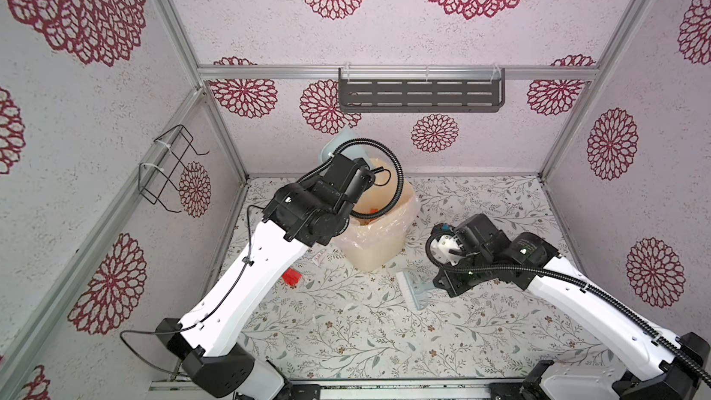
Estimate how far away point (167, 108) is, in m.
0.838
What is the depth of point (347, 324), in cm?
88.2
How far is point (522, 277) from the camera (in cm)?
50.6
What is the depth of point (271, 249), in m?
0.418
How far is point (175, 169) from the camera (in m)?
0.804
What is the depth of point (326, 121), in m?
1.091
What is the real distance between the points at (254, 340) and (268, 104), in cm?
71.4
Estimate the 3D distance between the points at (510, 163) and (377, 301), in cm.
76.2
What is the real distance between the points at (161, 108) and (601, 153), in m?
1.259
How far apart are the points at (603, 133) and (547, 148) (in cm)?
23.3
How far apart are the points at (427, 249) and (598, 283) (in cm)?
73.2
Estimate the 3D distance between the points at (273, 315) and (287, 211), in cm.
58.1
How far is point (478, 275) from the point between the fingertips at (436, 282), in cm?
15.8
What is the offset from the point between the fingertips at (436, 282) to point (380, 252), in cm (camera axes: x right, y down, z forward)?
-13.0, -6.1, 6.7
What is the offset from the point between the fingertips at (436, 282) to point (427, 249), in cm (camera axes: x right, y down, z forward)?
-4.0, -9.6, -13.3
